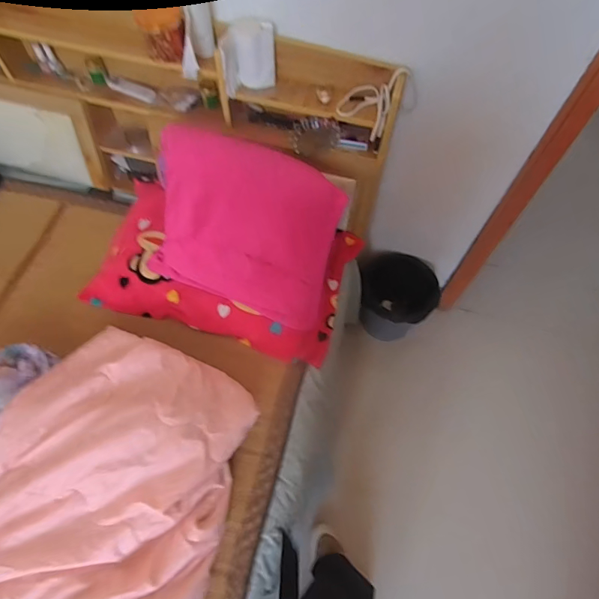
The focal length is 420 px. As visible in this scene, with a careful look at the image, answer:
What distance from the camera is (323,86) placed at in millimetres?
1025

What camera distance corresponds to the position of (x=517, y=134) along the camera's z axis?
3.986 feet

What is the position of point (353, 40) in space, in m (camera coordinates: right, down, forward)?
(0.174, -0.837, 1.343)

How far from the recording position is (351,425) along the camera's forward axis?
1643mm

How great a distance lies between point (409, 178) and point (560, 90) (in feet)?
1.706

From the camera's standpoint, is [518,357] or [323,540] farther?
[518,357]

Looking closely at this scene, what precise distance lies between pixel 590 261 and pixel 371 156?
5.270ft

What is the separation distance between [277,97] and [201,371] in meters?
0.714

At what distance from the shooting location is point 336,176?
1094mm

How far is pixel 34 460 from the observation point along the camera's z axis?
916 millimetres

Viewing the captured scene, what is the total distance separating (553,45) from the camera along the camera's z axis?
96.1 centimetres

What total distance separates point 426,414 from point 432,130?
1024mm

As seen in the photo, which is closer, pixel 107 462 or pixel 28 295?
pixel 107 462

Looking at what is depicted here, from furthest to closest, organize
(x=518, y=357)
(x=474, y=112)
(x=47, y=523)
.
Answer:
(x=518, y=357)
(x=474, y=112)
(x=47, y=523)

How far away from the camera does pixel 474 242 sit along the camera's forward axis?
1.451 metres

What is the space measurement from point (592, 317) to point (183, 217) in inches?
63.36

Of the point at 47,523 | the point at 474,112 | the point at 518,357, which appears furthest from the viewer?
the point at 518,357

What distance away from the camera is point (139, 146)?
130.2 cm

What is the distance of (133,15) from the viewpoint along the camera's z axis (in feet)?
3.023

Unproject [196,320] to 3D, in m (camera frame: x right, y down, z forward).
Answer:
(-0.283, 0.058, 1.155)

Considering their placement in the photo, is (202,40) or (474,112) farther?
(474,112)

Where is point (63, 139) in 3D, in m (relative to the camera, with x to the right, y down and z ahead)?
(-0.693, -0.469, 1.229)

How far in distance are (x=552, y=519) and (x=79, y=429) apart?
4.785 feet
